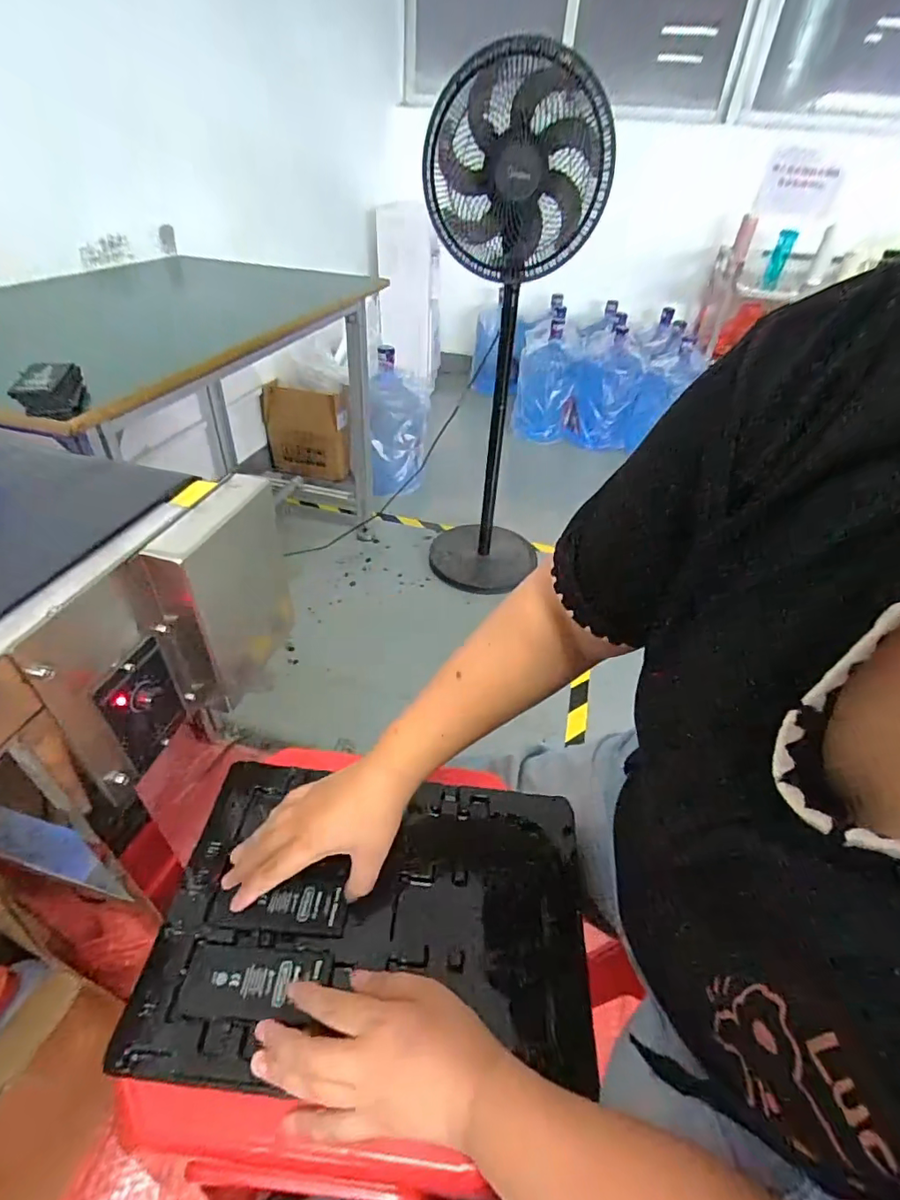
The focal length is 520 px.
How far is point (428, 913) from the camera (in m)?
0.420
